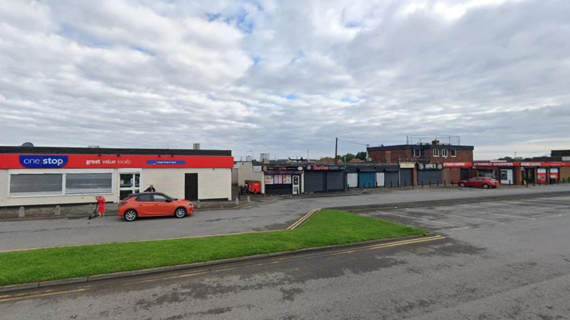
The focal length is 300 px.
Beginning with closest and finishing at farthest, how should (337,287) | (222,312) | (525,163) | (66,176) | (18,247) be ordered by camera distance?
(222,312)
(337,287)
(18,247)
(66,176)
(525,163)

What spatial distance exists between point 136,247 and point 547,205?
83.4ft

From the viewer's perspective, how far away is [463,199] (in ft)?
79.2

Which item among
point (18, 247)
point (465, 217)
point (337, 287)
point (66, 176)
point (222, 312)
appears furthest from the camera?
point (66, 176)

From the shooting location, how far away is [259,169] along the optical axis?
32496 mm

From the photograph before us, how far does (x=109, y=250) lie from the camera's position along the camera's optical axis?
29.6ft

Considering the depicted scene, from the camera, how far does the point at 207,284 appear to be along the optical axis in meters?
6.69

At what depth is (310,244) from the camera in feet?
31.4

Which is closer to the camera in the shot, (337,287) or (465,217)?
(337,287)

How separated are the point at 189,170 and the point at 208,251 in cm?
1741

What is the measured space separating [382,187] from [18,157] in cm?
3658

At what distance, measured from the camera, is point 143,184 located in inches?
948

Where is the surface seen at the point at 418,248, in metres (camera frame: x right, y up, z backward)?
(4.42, -2.93, -9.51)

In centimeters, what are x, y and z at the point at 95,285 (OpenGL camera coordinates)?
(-406, -274, -677)

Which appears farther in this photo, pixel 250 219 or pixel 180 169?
pixel 180 169

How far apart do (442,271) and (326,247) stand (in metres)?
3.48

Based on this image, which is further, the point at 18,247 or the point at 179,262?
the point at 18,247

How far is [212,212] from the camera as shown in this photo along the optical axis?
19559 millimetres

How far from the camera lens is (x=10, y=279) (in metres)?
6.78

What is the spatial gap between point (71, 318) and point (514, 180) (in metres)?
55.5

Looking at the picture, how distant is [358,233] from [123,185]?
1953 cm

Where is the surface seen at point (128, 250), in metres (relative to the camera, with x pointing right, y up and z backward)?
(-4.49, -2.63, -9.01)

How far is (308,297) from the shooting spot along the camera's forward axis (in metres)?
5.85
